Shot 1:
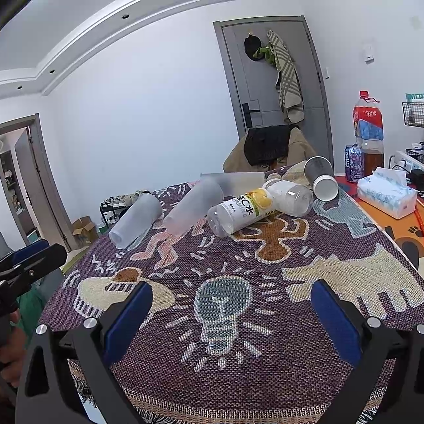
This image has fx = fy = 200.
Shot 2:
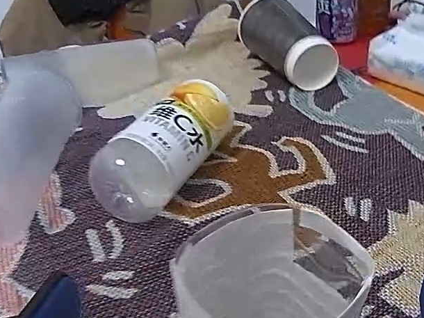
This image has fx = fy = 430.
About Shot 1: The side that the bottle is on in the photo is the right.
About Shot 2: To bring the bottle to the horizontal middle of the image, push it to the right.
